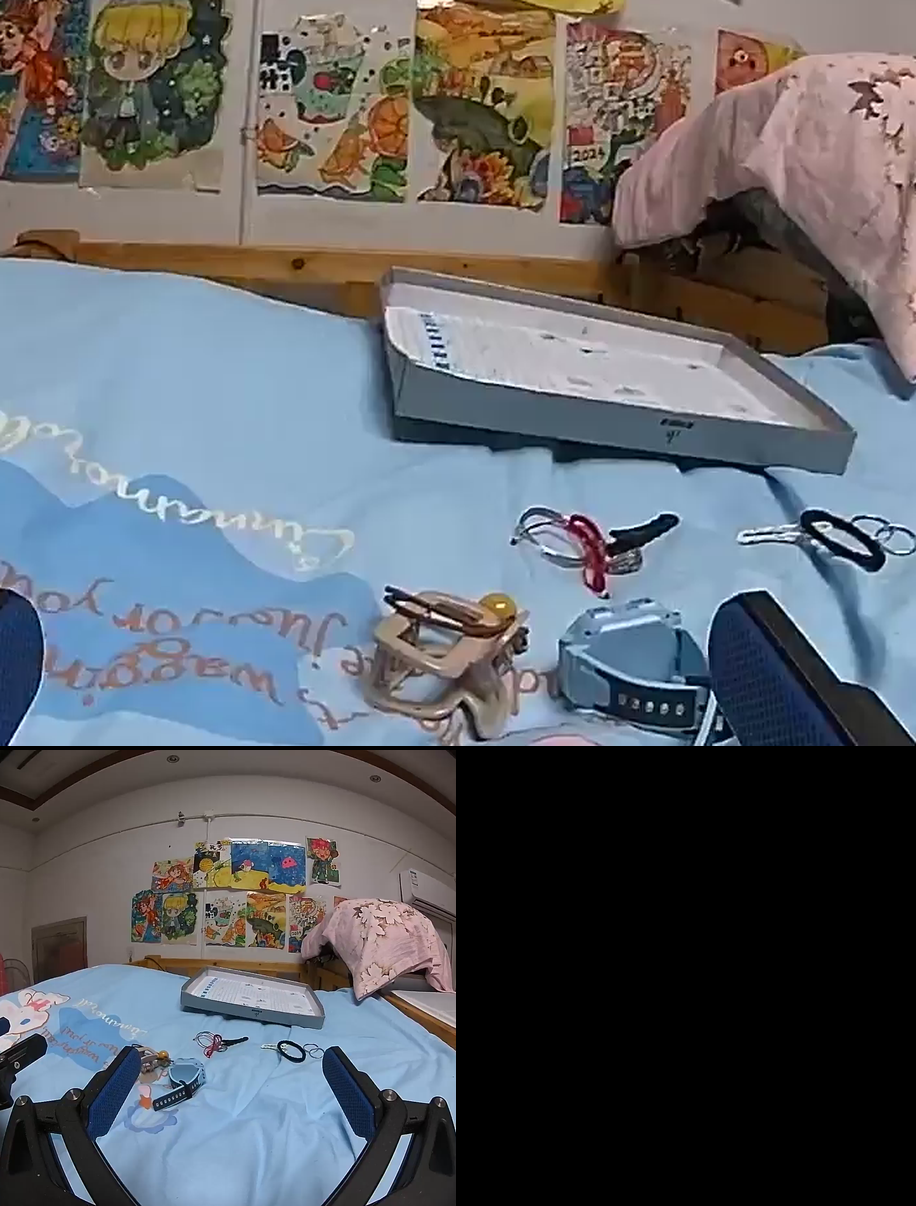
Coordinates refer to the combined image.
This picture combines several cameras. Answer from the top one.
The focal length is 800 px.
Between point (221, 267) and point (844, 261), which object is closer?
point (844, 261)

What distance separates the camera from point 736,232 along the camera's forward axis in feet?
3.825

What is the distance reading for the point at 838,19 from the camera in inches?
57.57

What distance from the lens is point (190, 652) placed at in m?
0.257

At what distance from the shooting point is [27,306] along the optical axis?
467 millimetres

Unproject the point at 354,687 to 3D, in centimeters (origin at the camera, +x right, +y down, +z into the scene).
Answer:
(-3.7, 11.8, 28.2)

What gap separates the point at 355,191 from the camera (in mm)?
1354

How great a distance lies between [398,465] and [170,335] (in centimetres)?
16.4

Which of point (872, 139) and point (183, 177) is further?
point (183, 177)

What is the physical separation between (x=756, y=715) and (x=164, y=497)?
324 millimetres

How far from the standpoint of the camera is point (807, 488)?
1.634 feet

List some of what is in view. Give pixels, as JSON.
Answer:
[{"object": "blue watch", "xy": [631, 668]}]

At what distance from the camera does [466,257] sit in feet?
4.616

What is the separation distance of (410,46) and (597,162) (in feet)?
1.311

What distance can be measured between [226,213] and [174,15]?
36.5 centimetres

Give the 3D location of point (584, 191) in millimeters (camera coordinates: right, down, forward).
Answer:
(235, -330, 1438)

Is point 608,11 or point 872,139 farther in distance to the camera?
point 608,11

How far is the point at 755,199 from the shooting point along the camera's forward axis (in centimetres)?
98.4
